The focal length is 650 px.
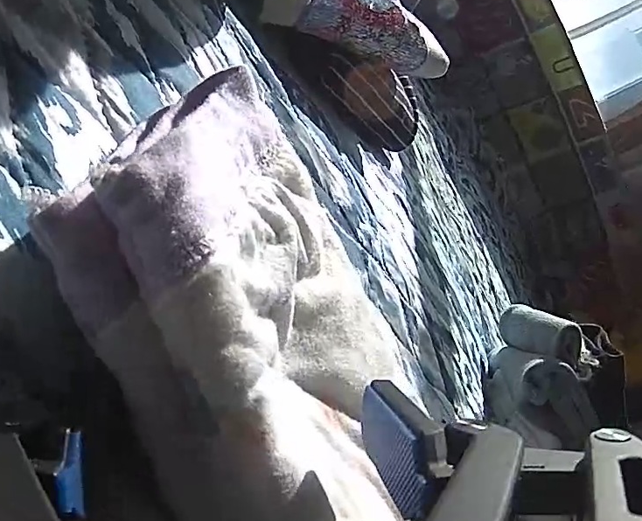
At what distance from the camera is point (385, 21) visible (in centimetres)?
45.7

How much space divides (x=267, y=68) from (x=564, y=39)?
149.8 centimetres

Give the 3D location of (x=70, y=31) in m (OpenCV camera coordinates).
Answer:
(-0.079, -0.074, 0.188)

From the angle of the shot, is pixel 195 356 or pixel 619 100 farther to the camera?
pixel 619 100

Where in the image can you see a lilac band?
(205, 204)

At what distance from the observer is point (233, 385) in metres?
0.124

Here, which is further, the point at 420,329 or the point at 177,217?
the point at 420,329

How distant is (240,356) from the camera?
0.126 m

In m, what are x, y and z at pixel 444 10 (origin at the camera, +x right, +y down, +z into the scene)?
(0.347, -0.668, 1.654)

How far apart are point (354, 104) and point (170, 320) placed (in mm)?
406

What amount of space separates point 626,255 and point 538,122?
51.0cm

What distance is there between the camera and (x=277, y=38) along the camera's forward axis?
0.428 metres

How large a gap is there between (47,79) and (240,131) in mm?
58

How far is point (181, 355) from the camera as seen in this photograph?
124 mm

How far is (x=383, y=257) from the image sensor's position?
0.429 m

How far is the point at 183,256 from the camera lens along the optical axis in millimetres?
126

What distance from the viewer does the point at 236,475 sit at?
12.4 cm

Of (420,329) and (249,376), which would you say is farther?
(420,329)
